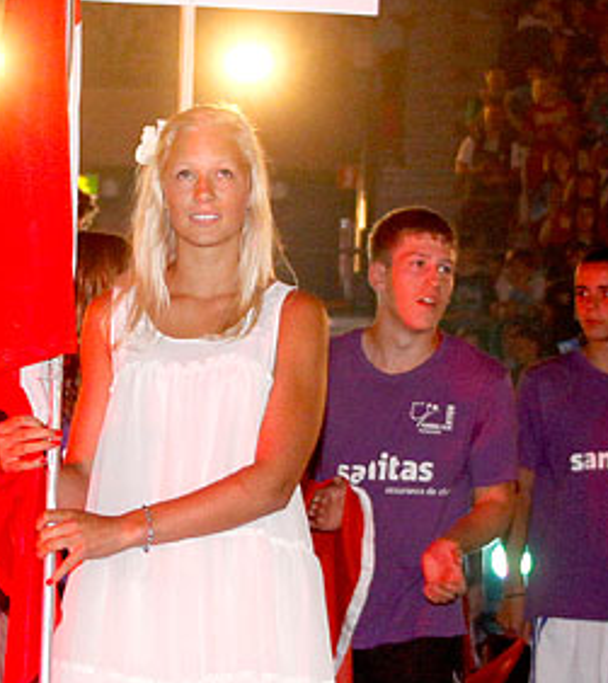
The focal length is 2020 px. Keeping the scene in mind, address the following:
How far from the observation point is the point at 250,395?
3769mm

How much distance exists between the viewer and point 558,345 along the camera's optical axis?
1157cm

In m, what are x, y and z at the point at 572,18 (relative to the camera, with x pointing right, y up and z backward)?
(1.97, 2.38, -15.02)

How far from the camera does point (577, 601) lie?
6121 mm

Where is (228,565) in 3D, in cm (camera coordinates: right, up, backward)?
(-14, -41, -368)

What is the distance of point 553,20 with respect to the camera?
591 inches

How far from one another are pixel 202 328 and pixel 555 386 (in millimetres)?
2610

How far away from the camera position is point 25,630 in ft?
11.8

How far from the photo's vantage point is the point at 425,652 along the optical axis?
17.1 ft

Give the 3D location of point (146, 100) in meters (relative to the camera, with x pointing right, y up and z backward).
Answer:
(-1.17, 1.80, -15.10)

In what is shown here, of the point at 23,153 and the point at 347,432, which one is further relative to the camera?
the point at 347,432

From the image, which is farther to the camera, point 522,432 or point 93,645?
point 522,432

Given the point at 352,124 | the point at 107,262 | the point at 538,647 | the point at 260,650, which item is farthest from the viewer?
the point at 352,124

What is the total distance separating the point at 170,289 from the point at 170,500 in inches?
17.7

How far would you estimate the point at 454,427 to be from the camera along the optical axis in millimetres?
5360

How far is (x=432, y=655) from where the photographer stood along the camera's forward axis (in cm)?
522

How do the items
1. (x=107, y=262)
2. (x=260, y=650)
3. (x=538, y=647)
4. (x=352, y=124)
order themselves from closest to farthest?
(x=260, y=650), (x=107, y=262), (x=538, y=647), (x=352, y=124)

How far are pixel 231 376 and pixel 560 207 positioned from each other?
9.84 meters

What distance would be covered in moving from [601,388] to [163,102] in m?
9.32

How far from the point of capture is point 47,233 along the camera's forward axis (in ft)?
12.2

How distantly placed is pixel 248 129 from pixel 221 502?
73 cm

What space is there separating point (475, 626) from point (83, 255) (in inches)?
209

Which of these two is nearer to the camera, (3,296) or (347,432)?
(3,296)
